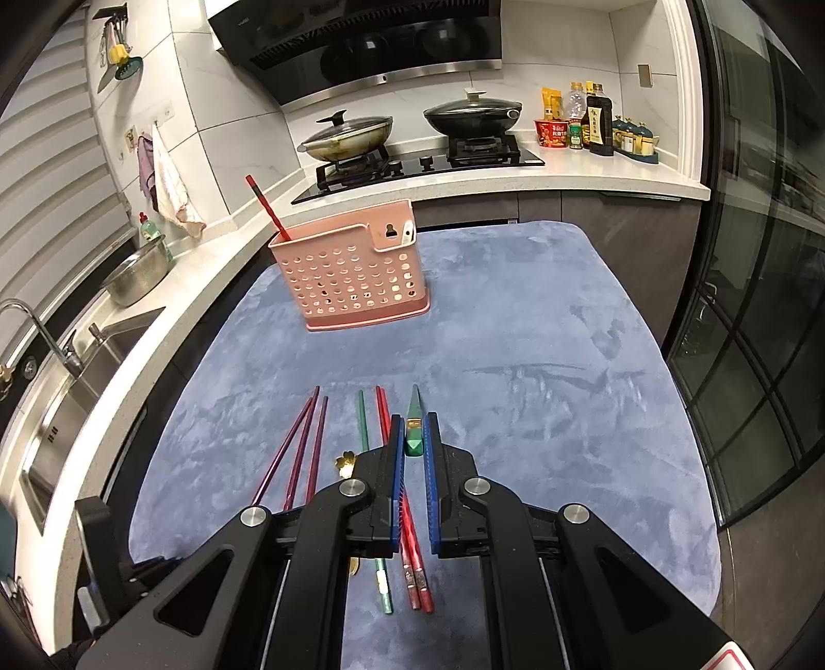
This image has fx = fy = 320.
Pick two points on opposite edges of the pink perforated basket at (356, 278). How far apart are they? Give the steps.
Real size ≈ 15.8 cm
Opposite edges: (337, 214), (361, 325)
Apparent size = √((361 - 337)² + (325 - 214)²) = 114 px
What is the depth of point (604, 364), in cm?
31.6
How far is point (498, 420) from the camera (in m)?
0.300
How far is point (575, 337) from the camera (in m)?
0.353
